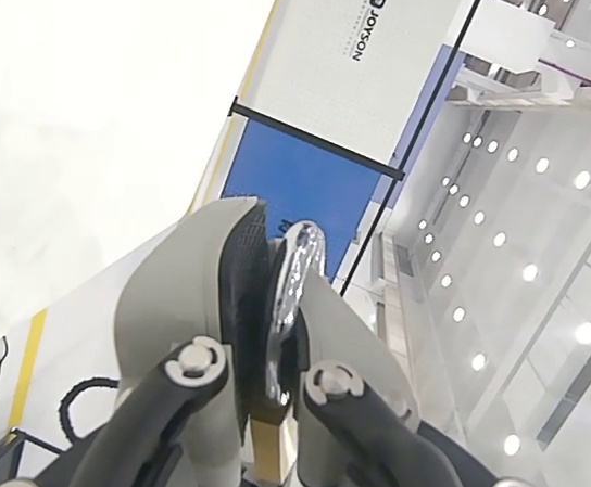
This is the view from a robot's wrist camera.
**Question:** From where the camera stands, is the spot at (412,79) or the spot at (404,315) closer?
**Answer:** The spot at (412,79).

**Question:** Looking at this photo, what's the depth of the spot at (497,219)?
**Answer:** 7.49 m.

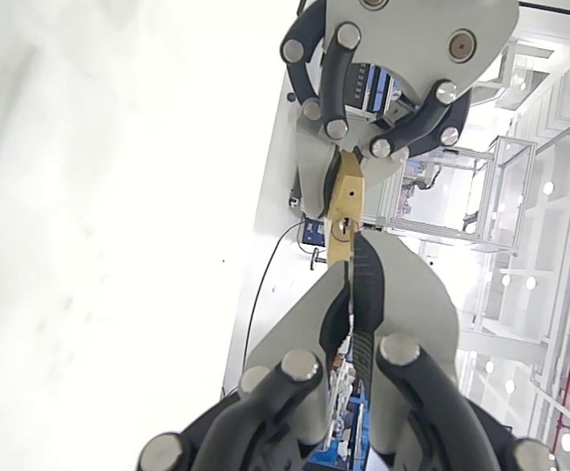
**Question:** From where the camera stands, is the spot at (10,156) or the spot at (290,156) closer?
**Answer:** The spot at (10,156).

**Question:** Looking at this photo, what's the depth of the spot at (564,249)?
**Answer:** 5.03 m.

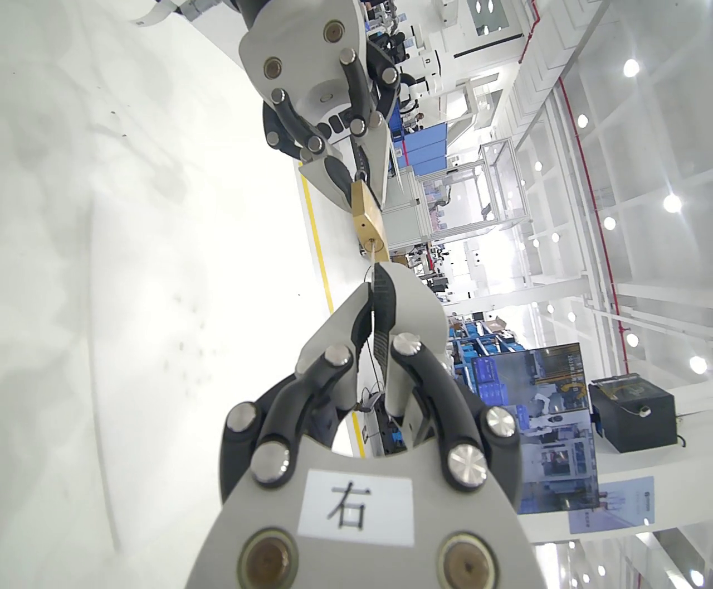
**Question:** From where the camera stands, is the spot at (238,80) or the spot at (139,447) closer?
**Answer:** The spot at (139,447).

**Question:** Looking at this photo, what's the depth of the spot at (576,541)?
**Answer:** 2.50 m.

